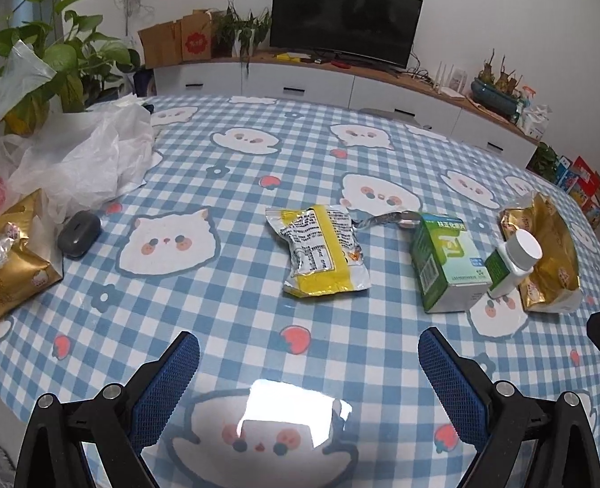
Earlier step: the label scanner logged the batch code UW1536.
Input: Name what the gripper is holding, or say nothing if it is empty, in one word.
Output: Nothing
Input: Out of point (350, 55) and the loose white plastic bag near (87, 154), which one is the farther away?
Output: point (350, 55)
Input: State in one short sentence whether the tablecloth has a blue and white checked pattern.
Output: Yes, the tablecloth has a blue and white checked pattern.
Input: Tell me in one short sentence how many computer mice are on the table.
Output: There is one computer mouse on the table.
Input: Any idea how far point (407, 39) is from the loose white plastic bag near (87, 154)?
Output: about 146.1 centimetres
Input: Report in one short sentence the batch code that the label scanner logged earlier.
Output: The label scanner logged batch code UW1536.
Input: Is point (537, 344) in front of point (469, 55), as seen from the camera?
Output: yes
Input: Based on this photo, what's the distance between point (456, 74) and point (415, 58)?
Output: about 26.0 centimetres
